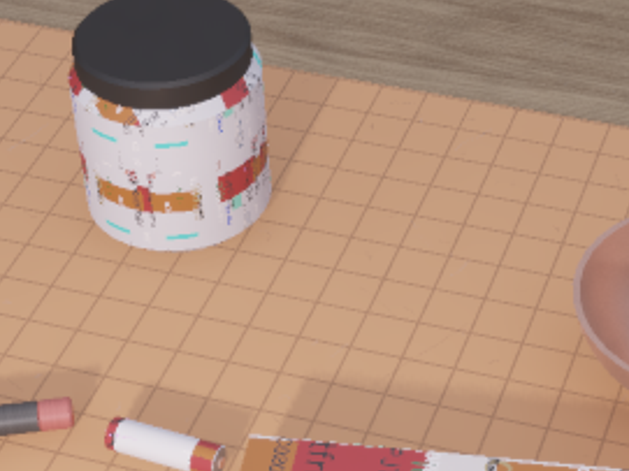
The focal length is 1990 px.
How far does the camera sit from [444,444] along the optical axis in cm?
83.5

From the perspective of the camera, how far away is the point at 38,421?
0.845 metres

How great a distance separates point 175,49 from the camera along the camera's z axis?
0.898 meters

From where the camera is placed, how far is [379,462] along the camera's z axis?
0.797m
